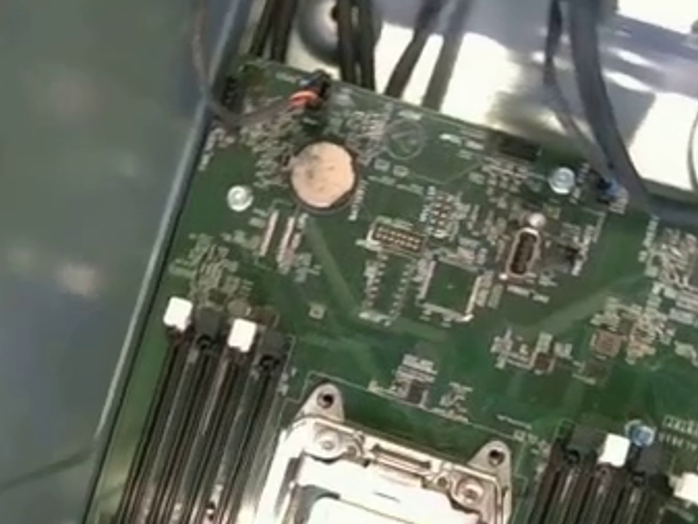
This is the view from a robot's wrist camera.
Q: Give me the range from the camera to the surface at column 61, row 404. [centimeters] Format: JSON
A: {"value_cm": 21.7}
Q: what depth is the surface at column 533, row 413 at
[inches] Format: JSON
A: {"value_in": 10.0}
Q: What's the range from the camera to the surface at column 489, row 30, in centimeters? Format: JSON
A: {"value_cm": 27.9}
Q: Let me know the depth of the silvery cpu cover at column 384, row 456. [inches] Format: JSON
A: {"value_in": 9.8}
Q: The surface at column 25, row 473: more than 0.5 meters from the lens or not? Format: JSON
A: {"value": false}
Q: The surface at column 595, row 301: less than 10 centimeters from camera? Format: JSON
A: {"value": false}
